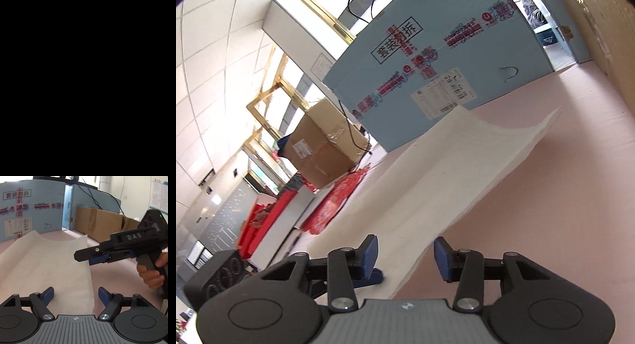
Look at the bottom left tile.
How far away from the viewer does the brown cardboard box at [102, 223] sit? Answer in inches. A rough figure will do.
14 in, roughly.
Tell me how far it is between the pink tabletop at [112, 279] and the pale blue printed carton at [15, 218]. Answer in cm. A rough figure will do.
approx 43 cm
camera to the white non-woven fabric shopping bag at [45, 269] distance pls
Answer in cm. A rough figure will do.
21 cm, roughly.
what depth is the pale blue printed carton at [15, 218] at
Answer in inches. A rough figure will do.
That's 12 in.
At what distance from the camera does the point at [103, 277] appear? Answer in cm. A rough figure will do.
It's 22 cm away.
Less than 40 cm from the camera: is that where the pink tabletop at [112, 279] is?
Yep.
